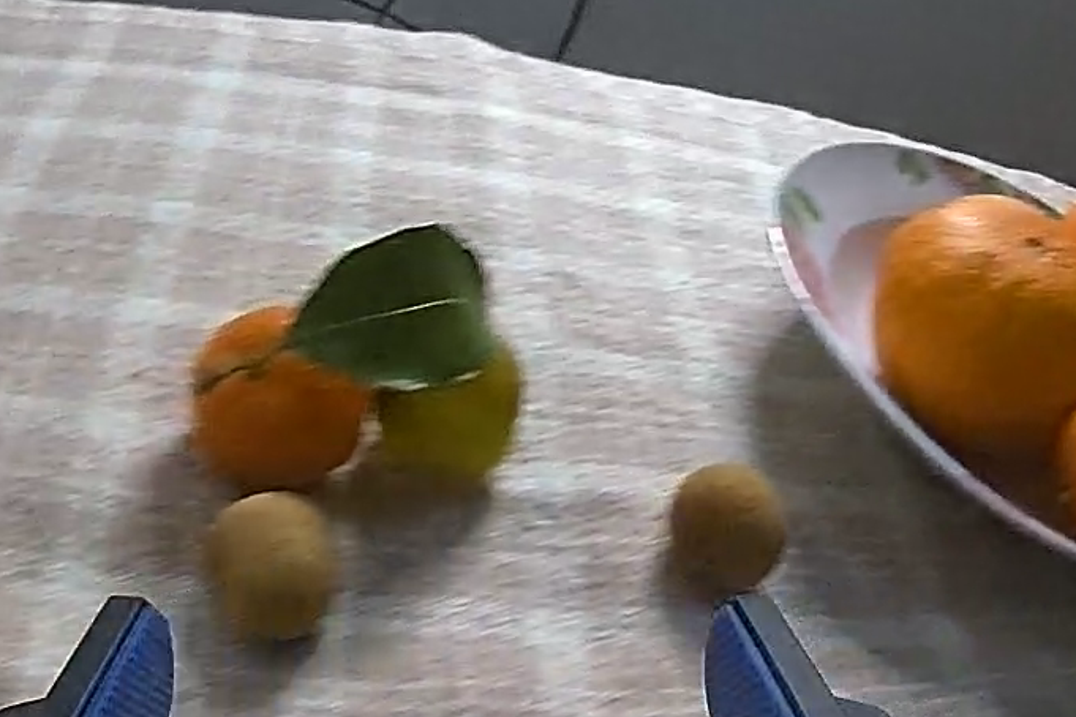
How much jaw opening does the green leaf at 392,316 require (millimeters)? Just about 28mm.
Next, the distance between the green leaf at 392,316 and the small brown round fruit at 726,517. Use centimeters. 7.9cm
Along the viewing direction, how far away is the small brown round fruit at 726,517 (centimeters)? About 19.3cm.
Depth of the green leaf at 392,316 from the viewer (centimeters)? It's roughly 18.5cm from the lens.
